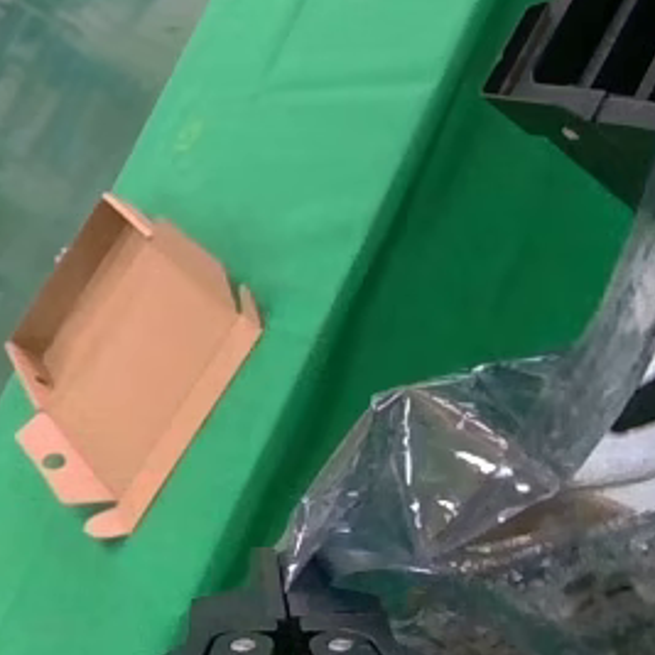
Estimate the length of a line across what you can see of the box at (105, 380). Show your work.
Physical span ≈ 29.7 cm
Opposite edges: (44, 475), (196, 243)
Span in pixels = sqrt((196 - 44)^2 + (475 - 243)^2) = 277 px
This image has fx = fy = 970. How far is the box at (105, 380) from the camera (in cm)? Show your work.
Depth = focal length * physical span / span in pixels = 970 * 29.7 / 277 = 104.0 cm
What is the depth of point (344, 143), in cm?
96.4
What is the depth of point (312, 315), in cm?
87.4
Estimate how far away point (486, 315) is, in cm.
92.1
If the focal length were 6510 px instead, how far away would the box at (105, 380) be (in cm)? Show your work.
Depth = focal length * physical span / span in pixels = 6510 * 29.7 / 277 = 698.0 cm
